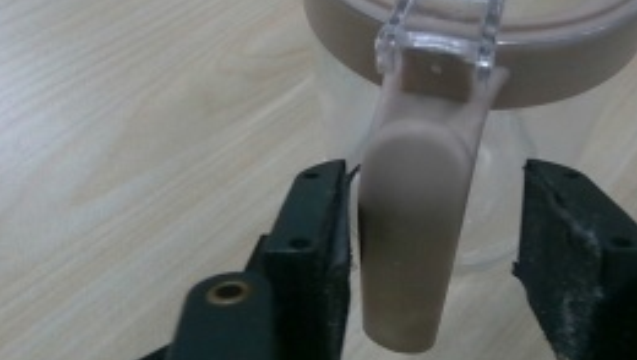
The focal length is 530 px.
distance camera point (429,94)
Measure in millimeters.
78 millimeters
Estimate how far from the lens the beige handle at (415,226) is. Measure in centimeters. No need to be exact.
8 centimeters
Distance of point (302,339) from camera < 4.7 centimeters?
no
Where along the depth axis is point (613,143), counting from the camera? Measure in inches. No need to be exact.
7 inches
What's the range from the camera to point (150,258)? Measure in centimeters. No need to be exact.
18 centimeters
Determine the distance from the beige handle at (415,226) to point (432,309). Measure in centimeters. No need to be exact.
2 centimeters
